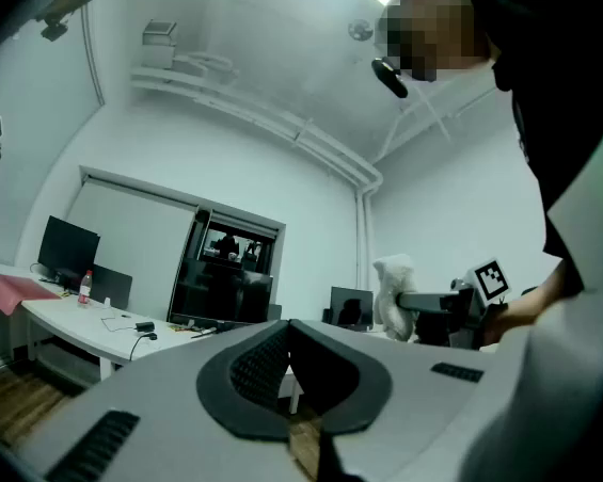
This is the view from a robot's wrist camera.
Input: What's the camera's distance to the spot at (395, 114)? Report lengths in meters.
Output: approx. 1.74 m
Input: In terms of distance to the camera, which is greater: the spot at (348, 158) or the spot at (186, 146)?
Output: the spot at (348, 158)
Input: The spot at (426, 145) — depth? Report lengths in meters.
Output: approx. 1.73 m
Input: How far from the camera would you say the spot at (213, 325) is? Report lengths in meters.
Output: approx. 0.96 m
Input: Does the spot at (264, 173) sit beyond the 1 m mark from the camera? Write 1 for yes and 0 for no.
Output: 1
Input: Work out how far the spot at (362, 219) is from the camera's viewpoint. Report lengths in meters.
Output: approx. 2.24 m
Input: How far do you reckon the spot at (213, 325) is from the spot at (395, 114)? Report lengths in meters.
Output: approx. 3.15 m
